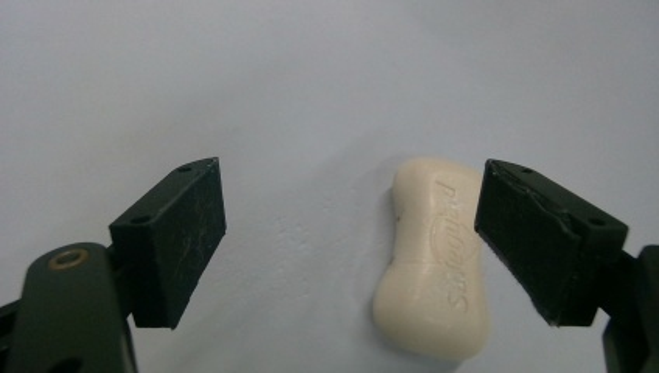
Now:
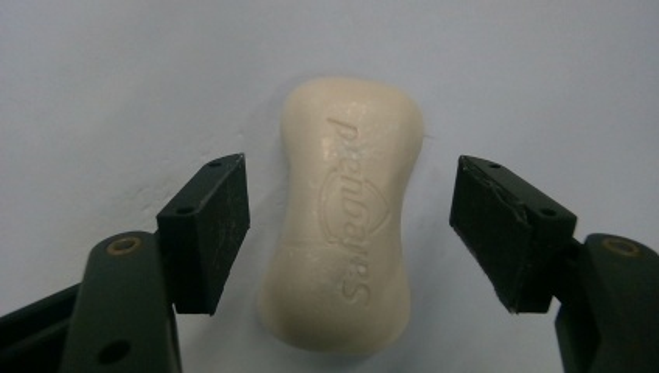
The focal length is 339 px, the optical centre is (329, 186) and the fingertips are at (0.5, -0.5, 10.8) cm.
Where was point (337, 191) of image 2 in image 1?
[442, 228]
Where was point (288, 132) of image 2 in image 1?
[402, 188]
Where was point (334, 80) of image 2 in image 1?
[434, 158]
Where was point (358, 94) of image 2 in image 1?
[454, 168]
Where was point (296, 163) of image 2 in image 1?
[410, 208]
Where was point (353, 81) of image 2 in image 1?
[447, 161]
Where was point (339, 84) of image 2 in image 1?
[439, 161]
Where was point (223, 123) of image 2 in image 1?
[341, 180]
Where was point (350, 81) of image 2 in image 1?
[445, 160]
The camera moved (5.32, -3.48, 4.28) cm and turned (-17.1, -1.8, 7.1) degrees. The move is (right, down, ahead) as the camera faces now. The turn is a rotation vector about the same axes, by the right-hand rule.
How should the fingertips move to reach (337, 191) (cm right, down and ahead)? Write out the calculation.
Match in image 1: (442, 228)
Lens distortion: small
With the camera's turn undone = (442, 228) rotated by (17.1, 1.8, -7.1) degrees = (454, 111)
Shift in x = 454 - 337 = 117 px
Pixels from centre = 454 - 329 = 125 px
Depth = (focal length · move right - pixels from centre · move ahead) / shift = (339 · 5.32 - 125 · 4.28) / 117 = (1803.48 - 535) / 117 = 1268.48 / 117 = 10.8 cm
Right of the camera = (x - centre x) · depth / focal length = (337 - 329) · 10.8 / 339 = 0.3 cm
Down from the camera = (y - centre y) · depth / focal length = (191 - 186) · 10.8 / 339 = 0.2 cm
Offset = (right, down, depth) - fingertips = (0.3, 0.2, 10.8) - (0.5, -0.5, 10.8) = (-0.2, 0.7, 0.0) cm
Would closing now pinch that exact spot? yes
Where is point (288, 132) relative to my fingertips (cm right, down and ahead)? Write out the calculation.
Match in image 1: (402, 188)
Lens distortion: small
With the camera's turn undone = (402, 188) rotated by (17.1, 1.8, -7.1) degrees = (410, 73)
Shift in x = 410 - 288 = 122 px
Pixels from centre = 410 - 329 = 81 px
Depth = (focal length · move right - pixels from centre · move ahead) / shift = (339 · 5.32 - 81 · 4.28) / 122 = (1803.48 - 346.68) / 122 = 1456.8 / 122 = 11.9 cm
Right of the camera = (x - centre x) · depth / focal length = (288 - 329) · 11.9 / 339 = -1.4 cm
Down from the camera = (y - centre y) · depth / focal length = (132 - 186) · 11.9 / 339 = -1.9 cm
Offset = (right, down, depth) - fingertips = (-1.4, -1.9, 11.9) - (0.5, -0.5, 10.8) = (-1.9, -1.4, 1.1) cm
Would closing now pinch that exact spot? no
